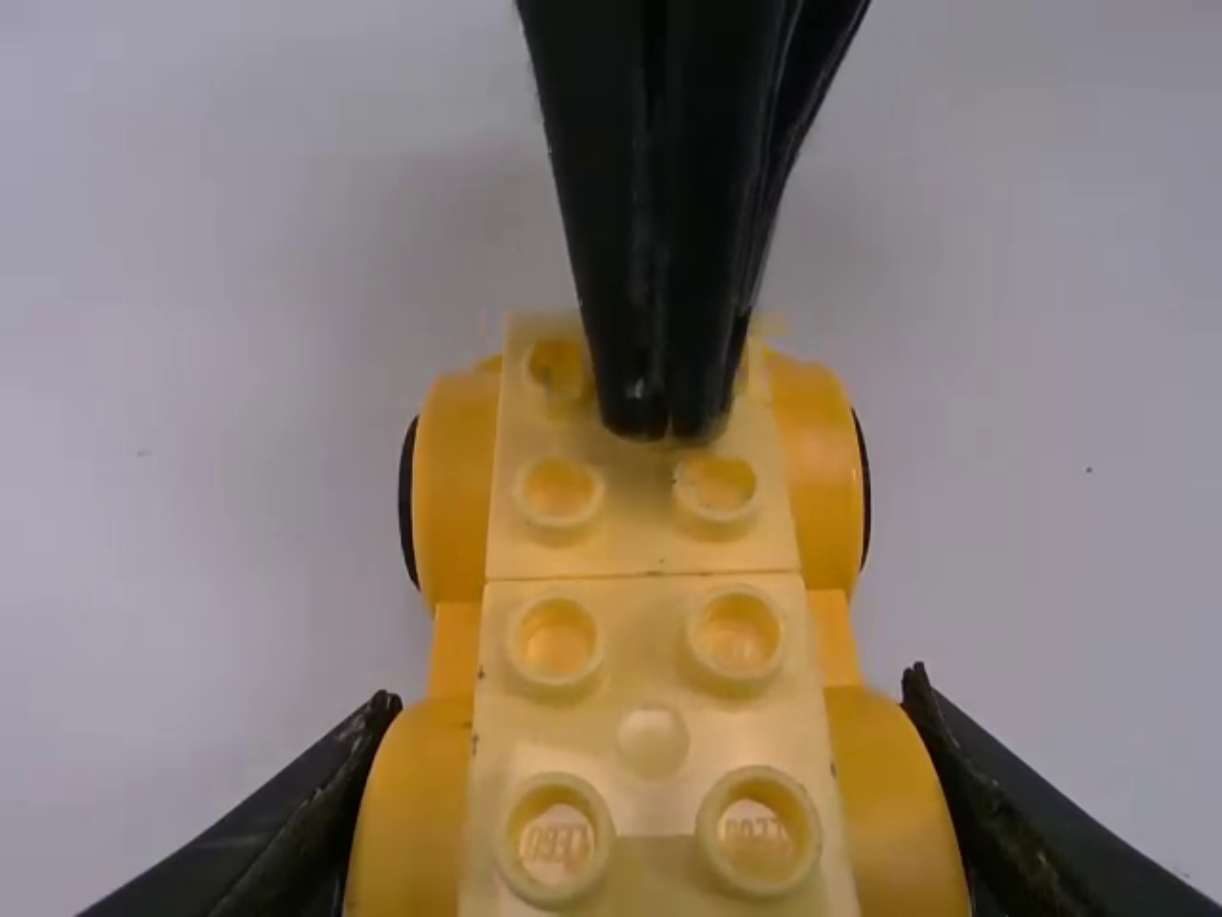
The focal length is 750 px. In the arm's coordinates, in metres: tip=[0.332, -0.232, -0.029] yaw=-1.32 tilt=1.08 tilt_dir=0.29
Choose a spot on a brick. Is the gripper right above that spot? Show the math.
Brick: pixel (638, 530)
Where the gripper would land: (631, 736)
Offset right in the picture ≈ 0.003 m
Offset up in the picture ≈ 0.013 m
Picture right, in the arm's axes = (cos(yaw), sin(yaw)) = (cos(-1.32), sin(-1.32)) = (0.248, -0.969)
Picture up, in the arm's axes = (-sin(yaw), cos(yaw)) = (0.969, 0.248)
Move = offset right × picture right + offset up × picture up = 0.003 × (0.248, -0.969) + 0.013 × (0.969, 0.248) = (0.013, 0.000) m
Target = tip + move = (0.332, -0.232) + (0.013, 0.000) = (0.345, -0.232) m
Length of the move = √(0.013² + 0.000²) = 0.013 m
Lined up (within 0.02 m)? 0.013 < 0.02, so yes
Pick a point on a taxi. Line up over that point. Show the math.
Taxi: pixel (455, 480)
Where the gripper would land: (631, 736)
Offset right in the picture ≈ -0.020 m
Offset up in the picture ≈ 0.024 m
Picture right, in the arm's axes = (cos(yaw), sin(yaw)) = (cos(-1.32), sin(-1.32)) = (0.248, -0.969)
Picture up, in the arm's axes = (-sin(yaw), cos(yaw)) = (0.969, 0.248)
Move = offset right × picture right + offset up × picture up = -0.020 × (0.248, -0.969) + 0.024 × (0.969, 0.248) = (0.018, 0.025) m
Target = tip + move = (0.332, -0.232) + (0.018, 0.025) = (0.350, -0.207) m
Length of the move = √(0.018² + 0.025²) = 0.031 m
Lined up to begin with (within 0.02 m)? 0.031 ≥ 0.02, so no
